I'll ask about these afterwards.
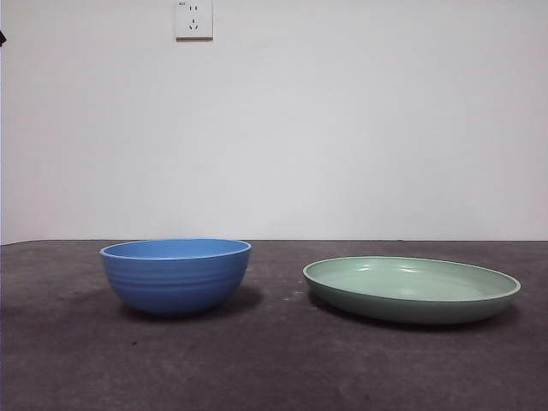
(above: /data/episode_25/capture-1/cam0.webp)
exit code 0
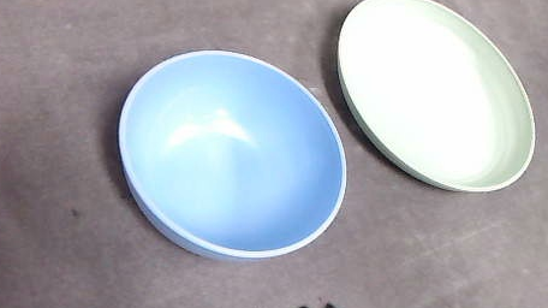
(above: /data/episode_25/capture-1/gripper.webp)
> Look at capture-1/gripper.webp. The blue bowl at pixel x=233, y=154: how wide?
around 13.9 centimeters
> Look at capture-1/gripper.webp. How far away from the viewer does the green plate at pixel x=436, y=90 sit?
around 50.1 centimeters
